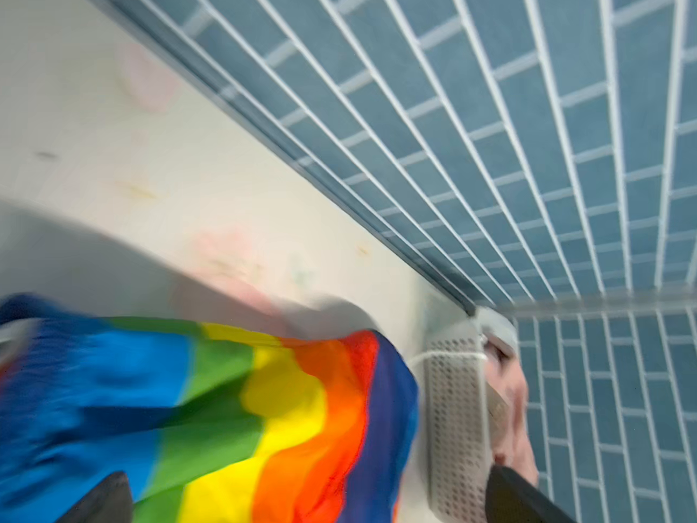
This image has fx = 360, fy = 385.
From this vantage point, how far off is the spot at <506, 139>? approx. 41.2 centimeters
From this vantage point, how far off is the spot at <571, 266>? approx. 67.8 centimeters
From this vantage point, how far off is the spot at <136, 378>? approx. 18.5 centimeters
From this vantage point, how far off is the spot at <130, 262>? approx. 25.7 centimeters
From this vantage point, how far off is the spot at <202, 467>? approx. 20.3 centimeters
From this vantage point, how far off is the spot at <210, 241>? approx. 32.0 centimeters
